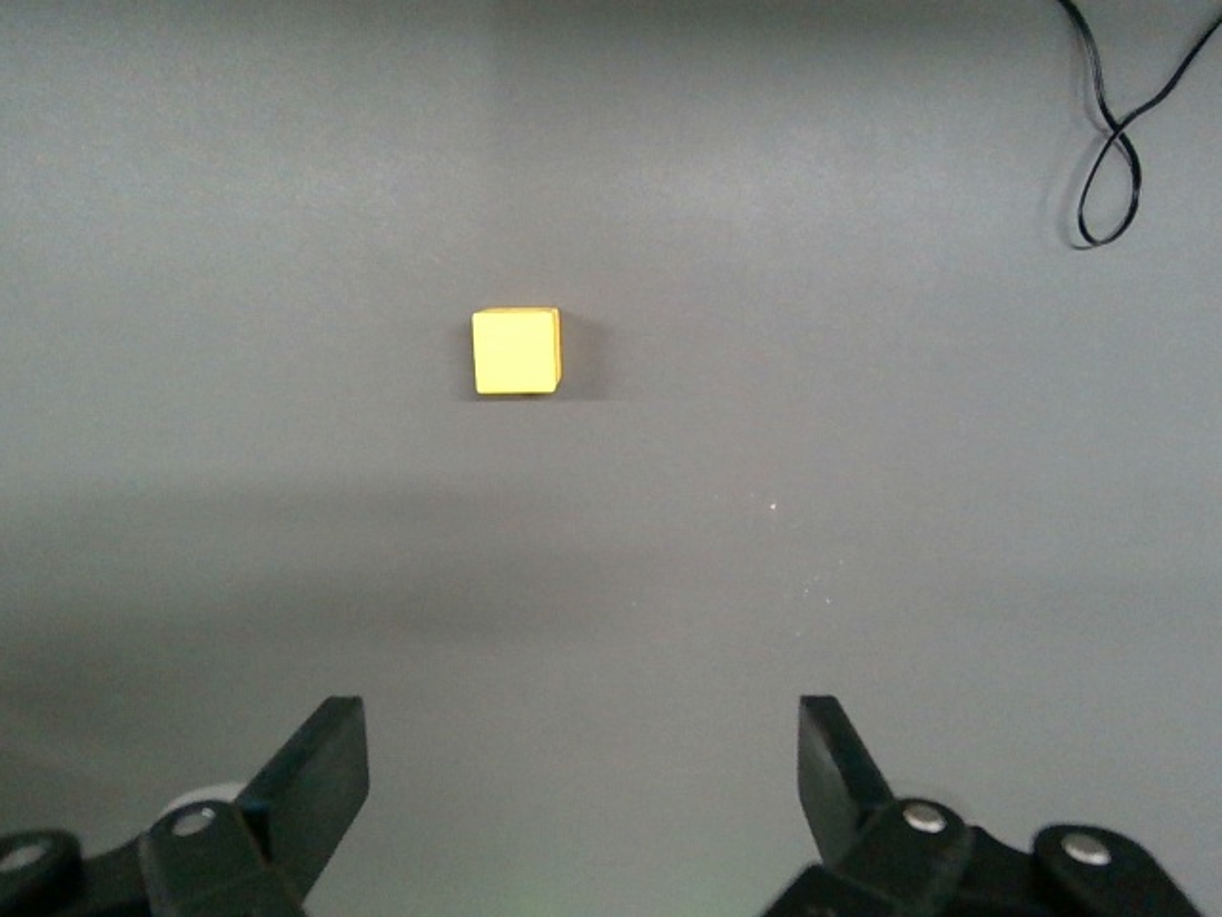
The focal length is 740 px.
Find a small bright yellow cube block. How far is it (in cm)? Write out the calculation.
Location: (516, 339)
Endpoints: (474, 349), (560, 349)
Apparent size = 560 - 474 = 86 px
Actual size ≈ 5.3 cm
Depth = focal length * actual size / apparent size = 740 * 5.3 / 86 = 45.6 cm
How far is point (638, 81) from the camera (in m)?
0.47
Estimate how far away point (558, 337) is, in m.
0.50
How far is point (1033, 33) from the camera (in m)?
0.47
